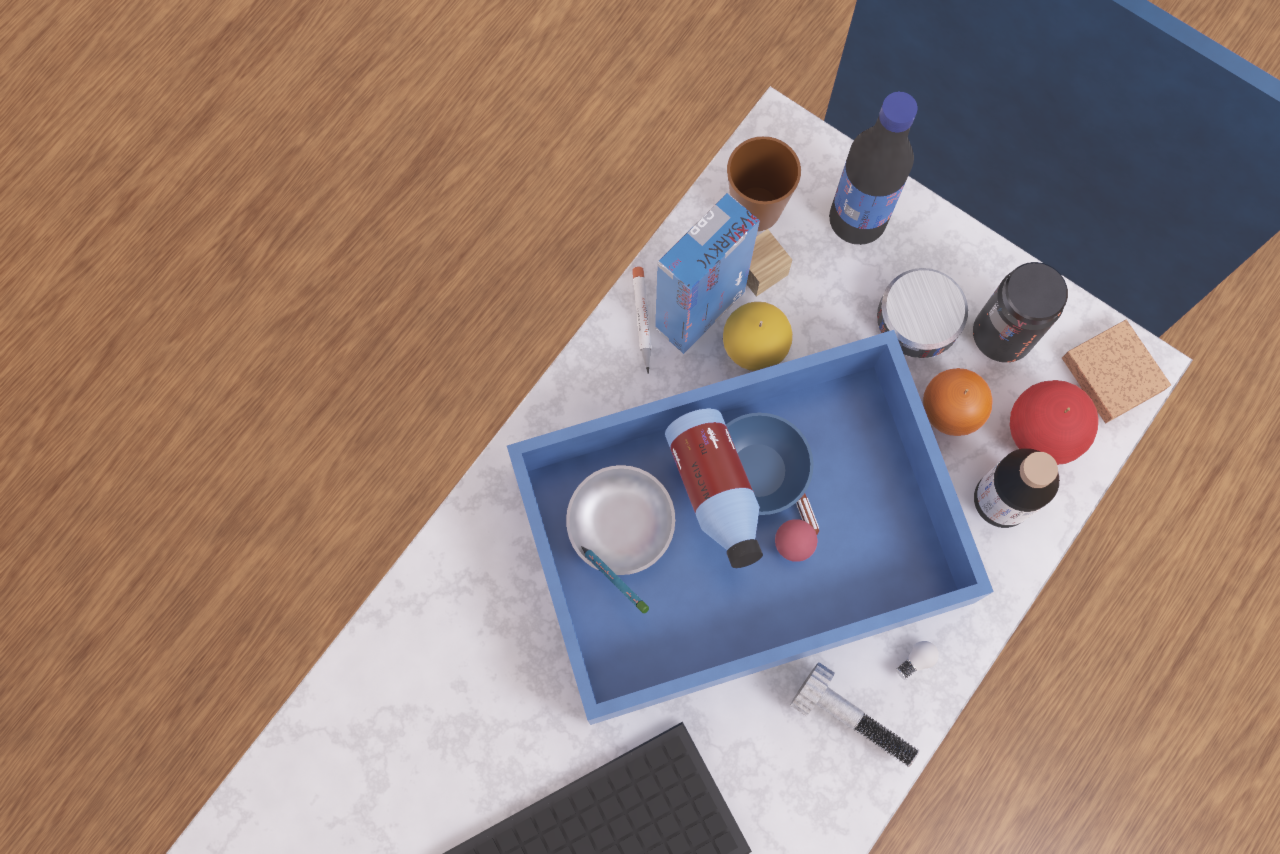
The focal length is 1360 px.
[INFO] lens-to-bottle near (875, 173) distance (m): 1.25
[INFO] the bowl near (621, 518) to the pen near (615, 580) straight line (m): 0.07
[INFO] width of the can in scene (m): 0.08
